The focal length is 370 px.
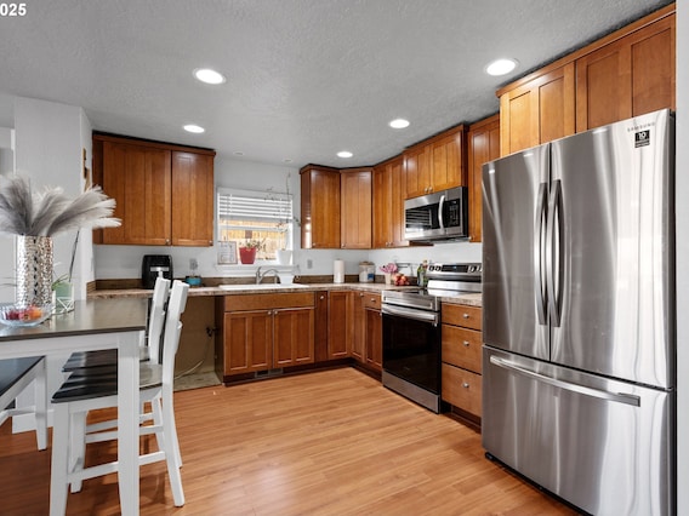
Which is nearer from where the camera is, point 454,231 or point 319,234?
point 454,231

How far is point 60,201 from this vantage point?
5.73 ft

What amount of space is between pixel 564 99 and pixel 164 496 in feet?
9.84

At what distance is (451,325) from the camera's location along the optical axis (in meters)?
2.71

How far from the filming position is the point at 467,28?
1855mm

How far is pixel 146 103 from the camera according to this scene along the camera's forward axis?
2.84 meters

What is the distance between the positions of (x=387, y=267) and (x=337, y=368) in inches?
50.9

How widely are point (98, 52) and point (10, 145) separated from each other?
2037mm

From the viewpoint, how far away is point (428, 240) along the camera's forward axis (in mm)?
3540

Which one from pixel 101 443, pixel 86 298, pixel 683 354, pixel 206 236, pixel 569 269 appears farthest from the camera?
pixel 206 236

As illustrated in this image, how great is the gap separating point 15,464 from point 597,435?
315 centimetres

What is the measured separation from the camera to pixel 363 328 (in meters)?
3.89

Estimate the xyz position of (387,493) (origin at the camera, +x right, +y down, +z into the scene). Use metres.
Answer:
(0.22, 1.20, 1.89)

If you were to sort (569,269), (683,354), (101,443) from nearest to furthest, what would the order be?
(683,354) → (569,269) → (101,443)

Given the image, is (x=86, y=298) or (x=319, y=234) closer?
(x=86, y=298)

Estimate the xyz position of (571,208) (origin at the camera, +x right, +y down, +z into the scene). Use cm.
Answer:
(107, -23, 171)

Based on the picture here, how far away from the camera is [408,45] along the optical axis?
2.02 metres

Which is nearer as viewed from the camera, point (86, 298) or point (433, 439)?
point (433, 439)

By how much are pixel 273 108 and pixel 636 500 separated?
310cm

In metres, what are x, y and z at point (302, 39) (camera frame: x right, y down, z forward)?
(-0.22, -1.16, 1.98)

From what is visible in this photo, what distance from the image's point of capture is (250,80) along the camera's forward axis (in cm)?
244

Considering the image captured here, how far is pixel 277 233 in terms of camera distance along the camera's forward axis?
183 inches

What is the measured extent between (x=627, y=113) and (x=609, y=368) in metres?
1.24
